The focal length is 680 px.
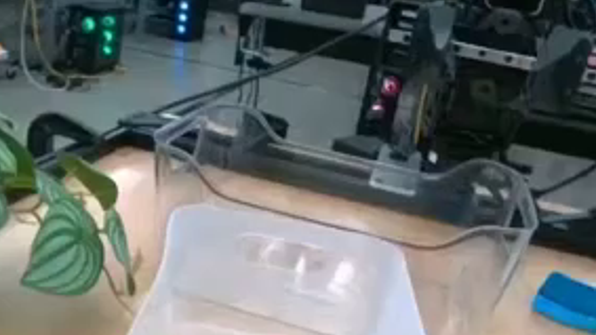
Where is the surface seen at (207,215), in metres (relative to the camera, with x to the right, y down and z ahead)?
(-0.056, 0.030, 0.417)

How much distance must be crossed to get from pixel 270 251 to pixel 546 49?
0.280 m

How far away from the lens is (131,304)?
44.2cm

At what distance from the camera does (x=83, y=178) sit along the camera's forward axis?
0.476 meters

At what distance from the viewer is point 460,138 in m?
0.713

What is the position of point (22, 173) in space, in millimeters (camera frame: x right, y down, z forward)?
(-170, 4, 407)

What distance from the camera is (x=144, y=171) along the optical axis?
2.316ft

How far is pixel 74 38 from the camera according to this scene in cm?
474.3

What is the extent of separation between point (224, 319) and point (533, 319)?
0.260 m

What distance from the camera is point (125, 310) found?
438 millimetres

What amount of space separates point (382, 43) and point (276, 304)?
0.894ft

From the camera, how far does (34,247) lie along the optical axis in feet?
1.201

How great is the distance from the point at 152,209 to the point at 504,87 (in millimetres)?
317

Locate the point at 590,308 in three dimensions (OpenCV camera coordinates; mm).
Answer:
(237, 116, 565)

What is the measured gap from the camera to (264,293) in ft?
1.410

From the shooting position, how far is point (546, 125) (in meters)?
1.086

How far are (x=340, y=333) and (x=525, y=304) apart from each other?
8.60 inches
